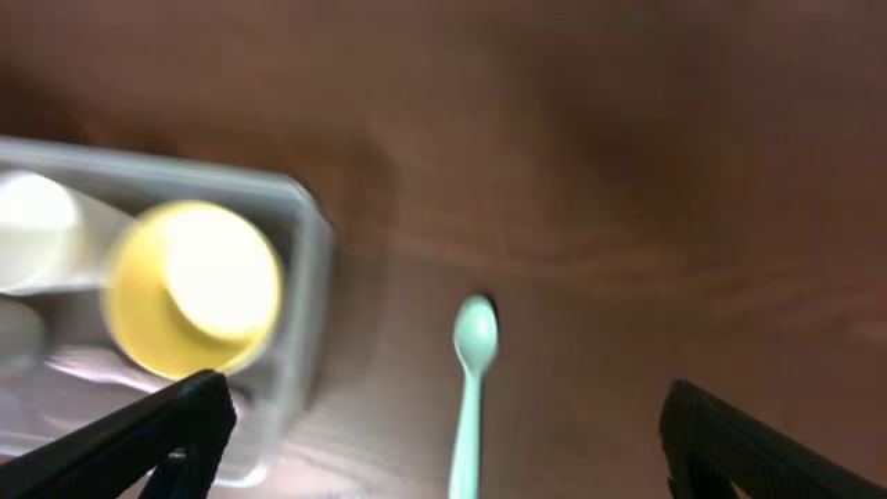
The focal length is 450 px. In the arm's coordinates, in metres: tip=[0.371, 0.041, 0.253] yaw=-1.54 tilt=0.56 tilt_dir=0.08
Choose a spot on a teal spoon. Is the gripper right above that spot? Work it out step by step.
Teal spoon: at (476, 337)
Going straight down, the gripper lands at: (450, 335)
Offset right in the picture ≈ 0.020 m
Offset up in the picture ≈ -0.001 m
Picture right, in the arm's axes = (cos(yaw), sin(yaw)) = (cos(-1.54), sin(-1.54)) = (0.031, -1.000)
Picture up, in the arm's axes = (-sin(yaw), cos(yaw)) = (1.000, 0.031)
Move = offset right × picture right + offset up × picture up = 0.020 × (0.031, -1.000) + (-0.001) × (1.000, 0.031) = (0.000, -0.020) m
New position = tip + move = (0.371, 0.041) + (0.000, -0.020) = (0.371, 0.021) m
Length of the move = √(0.000² + (-0.020)²) = 0.02000 m
Lined up (within 0.02 m)? 0.02000 ≥ 0.02, so no
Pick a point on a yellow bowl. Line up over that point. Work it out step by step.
Yellow bowl: at (176, 340)
Going straight down, the gripper lands at: (450, 335)
Offset right in the picture ≈ -0.199 m
Offset up in the picture ≈ -0.005 m
Picture right, in the arm's axes = (cos(yaw), sin(yaw)) = (cos(-1.54), sin(-1.54)) = (0.031, -1.000)
Picture up, in the arm's axes = (-sin(yaw), cos(yaw)) = (1.000, 0.031)
Move = offset right × picture right + offset up × picture up = -0.199 × (0.031, -1.000) + (-0.005) × (1.000, 0.031) = (-0.011, 0.199) m
New position = tip + move = (0.371, 0.041) + (-0.011, 0.199) = (0.360, 0.240) m
Length of the move = √((-0.011)² + 0.199²) = 0.199 m
Lined up to begin with (within 0.02 m)? 0.199 ≥ 0.02, so no
